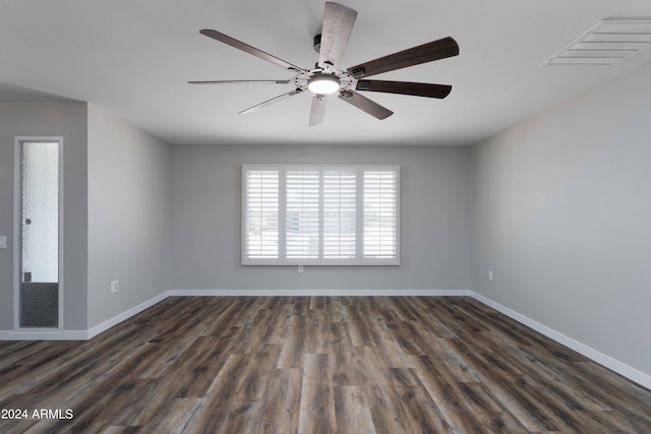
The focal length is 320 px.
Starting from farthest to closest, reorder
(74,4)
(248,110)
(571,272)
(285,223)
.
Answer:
(285,223) > (571,272) > (248,110) > (74,4)

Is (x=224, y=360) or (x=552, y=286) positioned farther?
(x=552, y=286)

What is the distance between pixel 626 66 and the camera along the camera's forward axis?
8.11ft

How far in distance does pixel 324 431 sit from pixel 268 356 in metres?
1.14

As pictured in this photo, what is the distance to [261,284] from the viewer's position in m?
5.10

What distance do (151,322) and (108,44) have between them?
299 cm

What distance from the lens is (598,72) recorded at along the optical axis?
8.46ft

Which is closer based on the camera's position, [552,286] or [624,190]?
[624,190]

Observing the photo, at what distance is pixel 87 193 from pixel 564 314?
196 inches

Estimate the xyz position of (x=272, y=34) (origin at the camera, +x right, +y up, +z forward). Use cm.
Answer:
(-35, 120, 210)

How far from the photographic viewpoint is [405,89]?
80.0 inches

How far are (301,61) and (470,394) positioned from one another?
2.73 m

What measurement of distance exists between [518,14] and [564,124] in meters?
1.85

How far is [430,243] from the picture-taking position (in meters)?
5.16

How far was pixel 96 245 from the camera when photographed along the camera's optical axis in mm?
3422

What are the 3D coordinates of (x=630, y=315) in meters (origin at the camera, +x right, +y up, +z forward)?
(2.40, -0.78, 2.53)

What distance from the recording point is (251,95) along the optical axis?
305cm

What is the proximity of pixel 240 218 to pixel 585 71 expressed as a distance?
14.5 feet

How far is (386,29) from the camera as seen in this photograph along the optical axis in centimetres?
204

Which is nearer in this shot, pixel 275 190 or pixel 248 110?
pixel 248 110

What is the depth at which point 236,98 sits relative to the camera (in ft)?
10.3

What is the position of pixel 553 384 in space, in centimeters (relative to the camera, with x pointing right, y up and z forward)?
(171, -125, 240)

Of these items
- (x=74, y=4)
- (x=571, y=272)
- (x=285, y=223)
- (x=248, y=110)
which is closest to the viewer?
(x=74, y=4)
